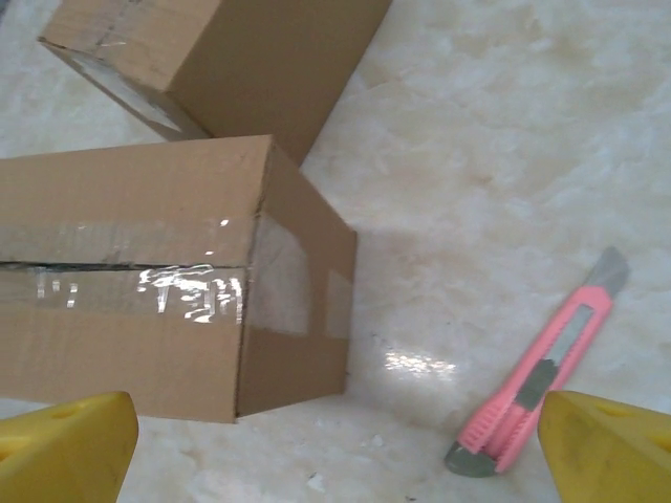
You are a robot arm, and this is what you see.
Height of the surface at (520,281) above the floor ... 0.0 cm
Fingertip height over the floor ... 22.9 cm
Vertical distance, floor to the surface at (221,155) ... 16.7 cm
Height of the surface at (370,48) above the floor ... 0.0 cm
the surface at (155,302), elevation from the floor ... 16.5 cm
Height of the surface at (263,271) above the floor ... 15.4 cm
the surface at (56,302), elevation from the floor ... 16.5 cm
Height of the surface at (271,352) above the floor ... 13.6 cm
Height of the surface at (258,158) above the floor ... 16.6 cm
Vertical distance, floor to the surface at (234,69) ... 12.7 cm
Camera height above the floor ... 32.4 cm
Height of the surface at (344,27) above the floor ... 5.0 cm
